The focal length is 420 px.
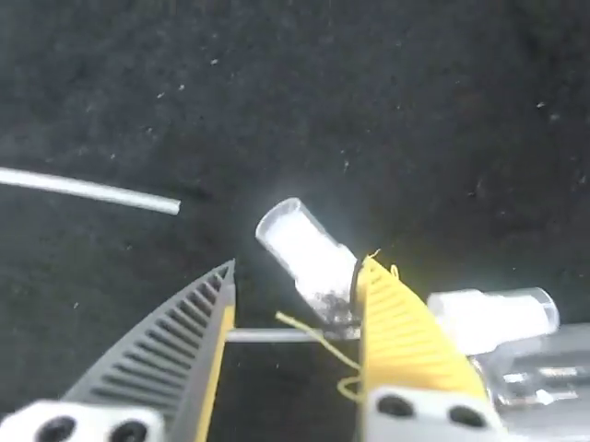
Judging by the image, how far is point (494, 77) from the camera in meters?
0.13

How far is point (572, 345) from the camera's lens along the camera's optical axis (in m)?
0.15

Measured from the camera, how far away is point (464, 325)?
148 millimetres

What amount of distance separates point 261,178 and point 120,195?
0.05 meters

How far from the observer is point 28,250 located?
0.502 feet

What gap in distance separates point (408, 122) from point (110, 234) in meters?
0.11

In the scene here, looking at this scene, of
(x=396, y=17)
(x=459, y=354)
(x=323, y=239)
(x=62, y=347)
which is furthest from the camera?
(x=62, y=347)

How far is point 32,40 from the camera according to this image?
0.390ft

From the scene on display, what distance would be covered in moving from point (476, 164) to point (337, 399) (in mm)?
124

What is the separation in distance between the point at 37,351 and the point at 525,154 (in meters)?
0.20

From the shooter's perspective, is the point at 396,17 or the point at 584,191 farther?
the point at 584,191

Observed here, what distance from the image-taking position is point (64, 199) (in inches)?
5.65

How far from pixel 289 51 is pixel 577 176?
0.11m

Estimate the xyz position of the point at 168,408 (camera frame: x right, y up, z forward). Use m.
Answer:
(-0.022, -0.037, 0.081)

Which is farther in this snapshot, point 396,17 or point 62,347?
point 62,347

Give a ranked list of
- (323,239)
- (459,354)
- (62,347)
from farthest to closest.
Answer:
(62,347), (323,239), (459,354)

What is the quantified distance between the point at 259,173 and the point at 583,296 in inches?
5.52

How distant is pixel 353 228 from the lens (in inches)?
5.98

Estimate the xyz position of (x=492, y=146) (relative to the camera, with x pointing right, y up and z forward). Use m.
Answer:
(0.068, 0.022, 0.138)

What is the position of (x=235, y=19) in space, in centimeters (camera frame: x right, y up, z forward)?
(-1.4, 5.5, 11.8)

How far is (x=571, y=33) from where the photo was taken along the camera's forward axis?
0.397 feet

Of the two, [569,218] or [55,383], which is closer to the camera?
[569,218]

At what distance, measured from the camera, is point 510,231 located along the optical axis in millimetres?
154
